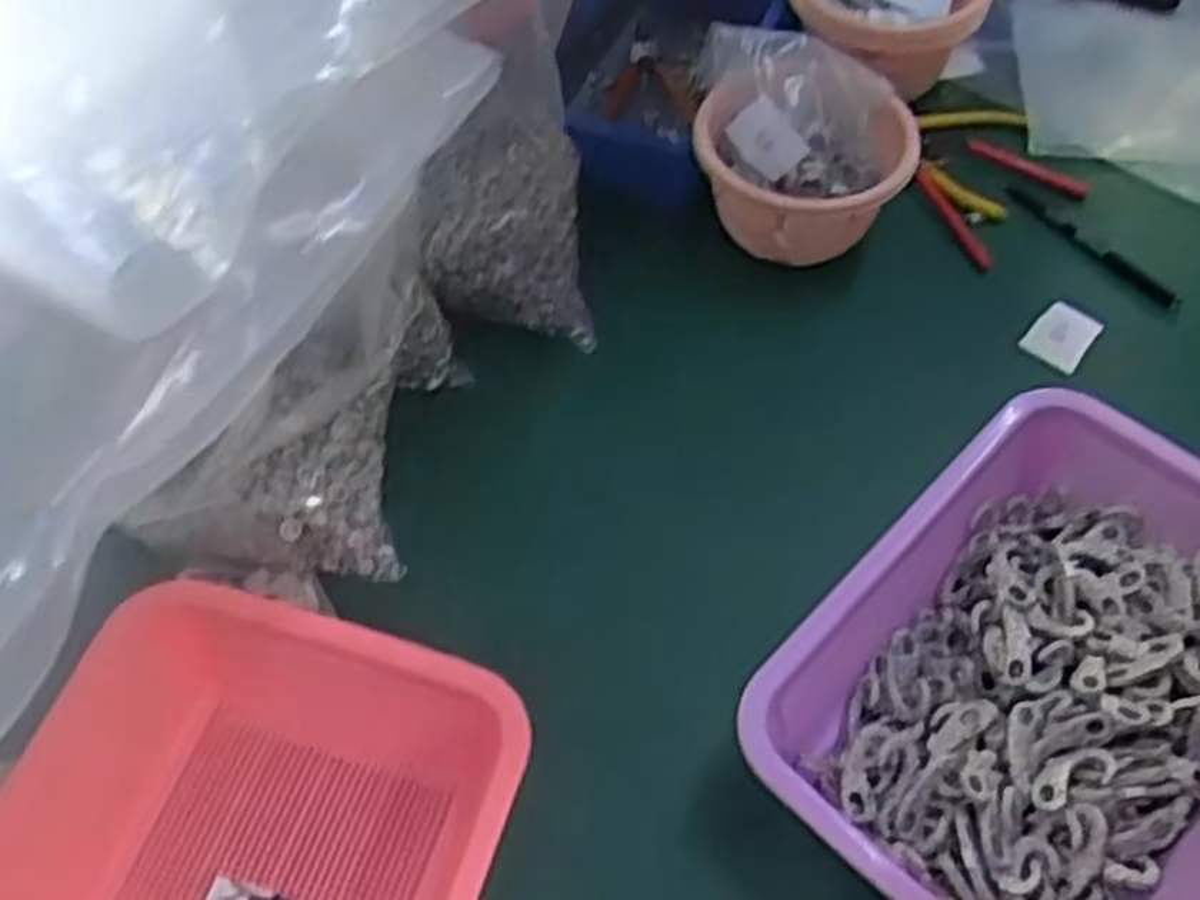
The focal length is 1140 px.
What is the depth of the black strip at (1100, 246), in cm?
86.3
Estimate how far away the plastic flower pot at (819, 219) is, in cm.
82.6
